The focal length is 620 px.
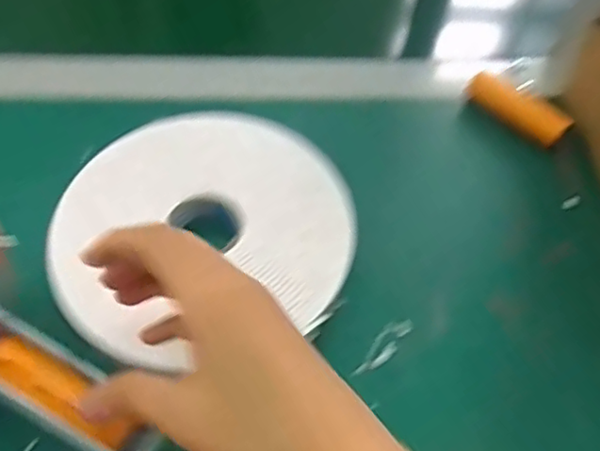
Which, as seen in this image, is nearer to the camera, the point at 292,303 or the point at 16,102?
the point at 292,303

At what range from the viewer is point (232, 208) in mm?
358

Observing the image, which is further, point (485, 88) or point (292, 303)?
point (485, 88)

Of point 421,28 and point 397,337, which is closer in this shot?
point 397,337

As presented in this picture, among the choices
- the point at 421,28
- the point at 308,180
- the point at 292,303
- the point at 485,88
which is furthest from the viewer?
the point at 421,28

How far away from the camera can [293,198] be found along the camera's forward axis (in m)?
0.361

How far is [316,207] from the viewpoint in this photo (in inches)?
14.14

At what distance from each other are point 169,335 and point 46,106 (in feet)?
0.773

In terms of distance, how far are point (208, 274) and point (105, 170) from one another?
0.180m

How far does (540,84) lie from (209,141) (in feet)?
0.849

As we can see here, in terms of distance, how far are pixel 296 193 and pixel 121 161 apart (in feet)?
0.351

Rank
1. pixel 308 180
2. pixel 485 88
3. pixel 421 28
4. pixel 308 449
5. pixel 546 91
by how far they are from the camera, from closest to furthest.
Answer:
pixel 308 449
pixel 308 180
pixel 485 88
pixel 546 91
pixel 421 28

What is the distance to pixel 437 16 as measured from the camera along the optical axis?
0.793 meters

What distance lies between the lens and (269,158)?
0.374 metres

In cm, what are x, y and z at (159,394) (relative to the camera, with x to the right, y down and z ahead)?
(-4.9, 5.8, 21.3)

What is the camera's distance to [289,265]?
0.340m

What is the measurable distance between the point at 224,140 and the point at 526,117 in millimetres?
201

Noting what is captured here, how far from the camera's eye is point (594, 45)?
0.400 meters

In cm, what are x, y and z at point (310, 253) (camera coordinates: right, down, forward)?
(0.6, 1.5, 34.4)

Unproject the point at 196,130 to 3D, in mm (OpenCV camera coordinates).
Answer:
(-64, -59, 383)

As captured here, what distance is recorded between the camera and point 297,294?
33.0 centimetres

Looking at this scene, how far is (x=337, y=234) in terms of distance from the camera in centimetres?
35.2
